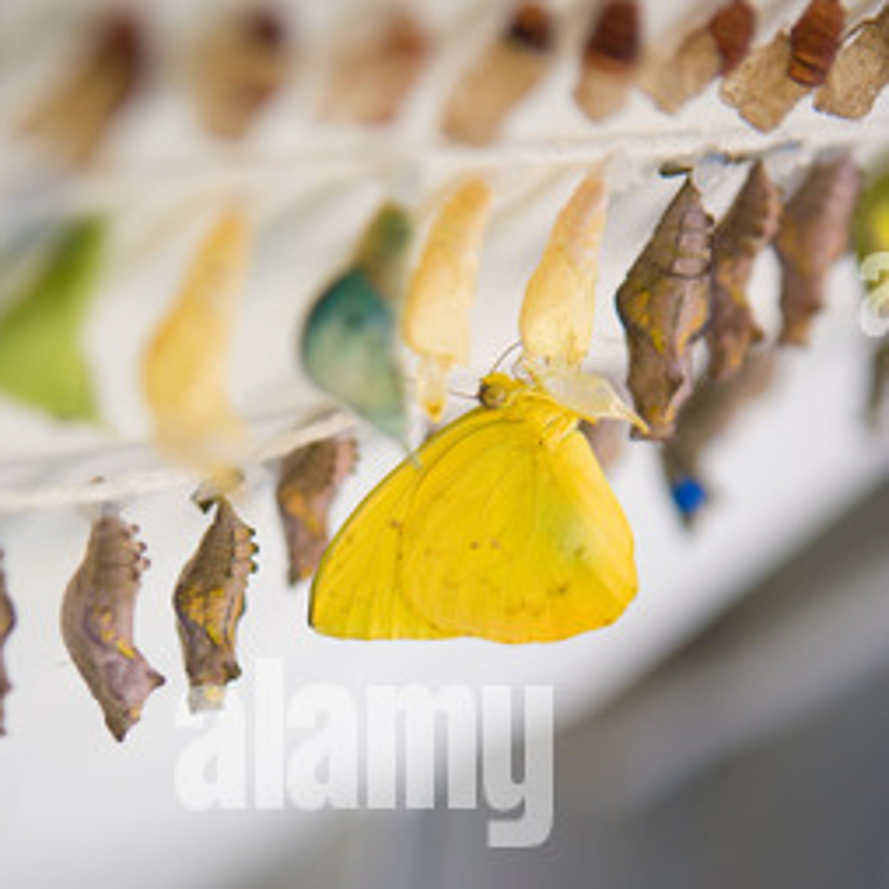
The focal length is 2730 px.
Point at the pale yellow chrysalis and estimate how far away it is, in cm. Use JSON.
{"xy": [201, 351], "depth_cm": 32.9}
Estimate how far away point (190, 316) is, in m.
0.328
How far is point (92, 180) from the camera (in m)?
0.304
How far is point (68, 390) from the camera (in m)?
0.327
